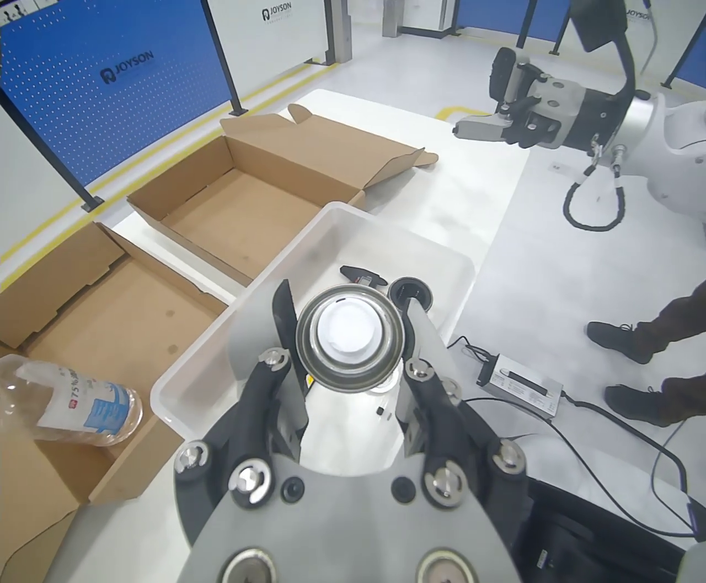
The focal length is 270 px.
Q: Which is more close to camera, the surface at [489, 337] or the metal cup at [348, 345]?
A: The metal cup at [348, 345]
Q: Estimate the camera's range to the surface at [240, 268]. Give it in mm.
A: 408mm
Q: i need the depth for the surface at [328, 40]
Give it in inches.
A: 108.9in
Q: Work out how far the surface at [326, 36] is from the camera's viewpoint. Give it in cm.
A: 272.2cm
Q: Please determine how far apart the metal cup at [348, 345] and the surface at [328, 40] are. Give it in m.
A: 3.955m
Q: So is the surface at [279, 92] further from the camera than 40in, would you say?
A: Yes
